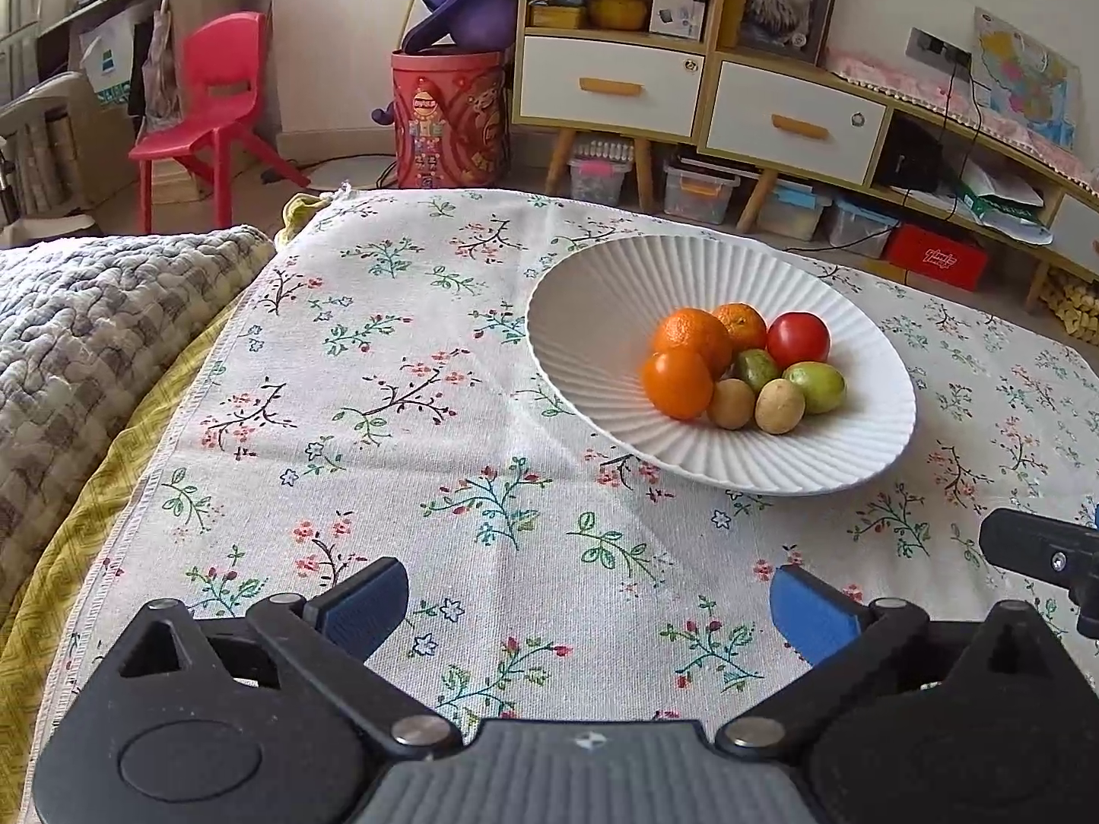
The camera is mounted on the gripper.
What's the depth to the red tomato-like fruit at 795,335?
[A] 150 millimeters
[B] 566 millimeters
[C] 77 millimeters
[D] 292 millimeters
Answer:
[D] 292 millimeters
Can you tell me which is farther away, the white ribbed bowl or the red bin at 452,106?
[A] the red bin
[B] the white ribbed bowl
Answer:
[A] the red bin
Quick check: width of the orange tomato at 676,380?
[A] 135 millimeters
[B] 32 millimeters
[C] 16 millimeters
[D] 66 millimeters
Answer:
[B] 32 millimeters
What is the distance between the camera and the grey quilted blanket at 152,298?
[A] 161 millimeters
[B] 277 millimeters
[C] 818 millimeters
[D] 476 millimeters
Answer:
[B] 277 millimeters
